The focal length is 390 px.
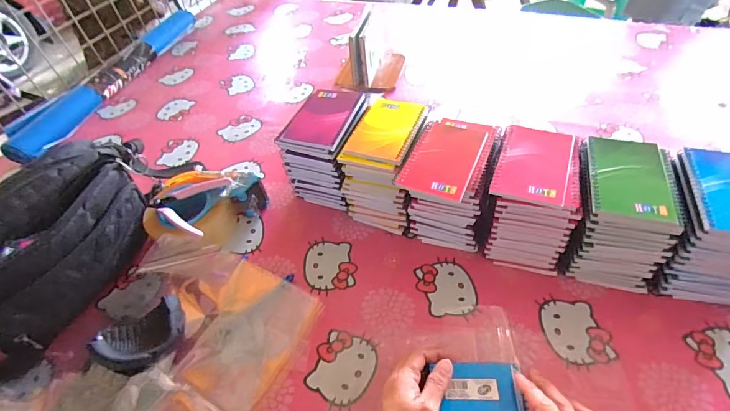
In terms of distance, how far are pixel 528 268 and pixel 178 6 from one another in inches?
46.83

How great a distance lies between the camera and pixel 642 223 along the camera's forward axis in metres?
0.42

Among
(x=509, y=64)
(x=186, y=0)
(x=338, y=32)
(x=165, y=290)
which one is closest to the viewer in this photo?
(x=165, y=290)

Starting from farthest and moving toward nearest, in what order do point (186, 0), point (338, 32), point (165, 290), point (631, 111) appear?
point (186, 0) > point (338, 32) > point (631, 111) > point (165, 290)

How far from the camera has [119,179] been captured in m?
0.53

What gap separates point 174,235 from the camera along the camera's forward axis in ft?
1.82

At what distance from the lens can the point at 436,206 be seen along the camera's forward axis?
513 millimetres

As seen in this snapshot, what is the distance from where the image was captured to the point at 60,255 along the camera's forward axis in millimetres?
460

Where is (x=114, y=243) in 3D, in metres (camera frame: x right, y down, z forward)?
(-0.333, 0.050, 0.525)

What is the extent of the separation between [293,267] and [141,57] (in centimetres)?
72.6

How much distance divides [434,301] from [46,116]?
2.747 feet

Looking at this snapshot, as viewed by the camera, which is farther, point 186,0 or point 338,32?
point 186,0

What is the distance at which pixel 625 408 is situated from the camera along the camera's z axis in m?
0.41

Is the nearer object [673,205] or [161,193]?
[673,205]

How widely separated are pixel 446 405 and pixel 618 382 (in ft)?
0.68

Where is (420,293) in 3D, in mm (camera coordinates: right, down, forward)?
(73, 116, 519)

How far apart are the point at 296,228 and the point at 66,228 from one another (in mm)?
284

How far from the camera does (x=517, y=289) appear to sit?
515 millimetres

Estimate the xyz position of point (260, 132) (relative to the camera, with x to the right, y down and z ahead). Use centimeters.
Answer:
(-20.5, -14.2, 77.4)

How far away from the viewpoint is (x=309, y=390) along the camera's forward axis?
1.476 feet

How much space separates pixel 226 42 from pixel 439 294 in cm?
88.3

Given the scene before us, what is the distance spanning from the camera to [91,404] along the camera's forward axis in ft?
1.44

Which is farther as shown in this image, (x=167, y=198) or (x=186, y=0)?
(x=186, y=0)
